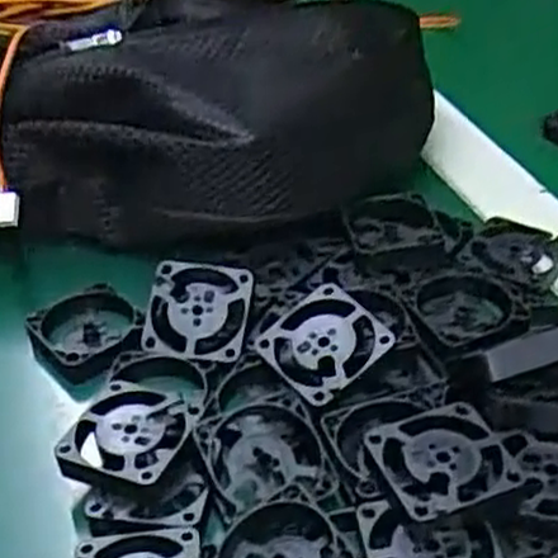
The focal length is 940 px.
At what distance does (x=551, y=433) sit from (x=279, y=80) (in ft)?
0.663

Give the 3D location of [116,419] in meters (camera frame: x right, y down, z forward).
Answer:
(-0.057, 0.049, 0.329)

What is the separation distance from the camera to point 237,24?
0.436 m

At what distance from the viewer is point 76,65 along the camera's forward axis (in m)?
0.430

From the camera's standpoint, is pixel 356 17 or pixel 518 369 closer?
pixel 518 369

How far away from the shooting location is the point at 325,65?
17.07 inches

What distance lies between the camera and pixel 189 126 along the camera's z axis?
0.410 m

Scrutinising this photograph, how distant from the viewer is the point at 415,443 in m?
0.300

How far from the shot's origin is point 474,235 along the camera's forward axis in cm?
42.2

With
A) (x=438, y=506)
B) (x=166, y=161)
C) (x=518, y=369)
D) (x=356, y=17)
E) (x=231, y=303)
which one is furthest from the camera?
(x=356, y=17)

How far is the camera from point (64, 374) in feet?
1.240

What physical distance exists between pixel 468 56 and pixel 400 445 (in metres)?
0.514

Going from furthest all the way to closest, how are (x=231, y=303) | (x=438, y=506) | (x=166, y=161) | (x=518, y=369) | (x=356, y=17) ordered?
(x=356, y=17), (x=166, y=161), (x=231, y=303), (x=518, y=369), (x=438, y=506)

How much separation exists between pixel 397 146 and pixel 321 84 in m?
0.046

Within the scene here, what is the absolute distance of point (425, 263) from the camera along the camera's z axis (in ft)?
1.330

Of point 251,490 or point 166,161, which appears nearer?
point 251,490

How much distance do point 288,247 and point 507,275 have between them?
96 millimetres

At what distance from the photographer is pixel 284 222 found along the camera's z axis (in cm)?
42.1

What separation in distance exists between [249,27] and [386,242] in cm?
11.5

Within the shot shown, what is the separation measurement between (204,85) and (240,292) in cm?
9.6

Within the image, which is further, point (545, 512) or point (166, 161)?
point (166, 161)

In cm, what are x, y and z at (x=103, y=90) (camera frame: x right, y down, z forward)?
(-7.6, -8.2, 42.0)

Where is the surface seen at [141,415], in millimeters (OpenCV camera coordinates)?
(-48, 48, 330)
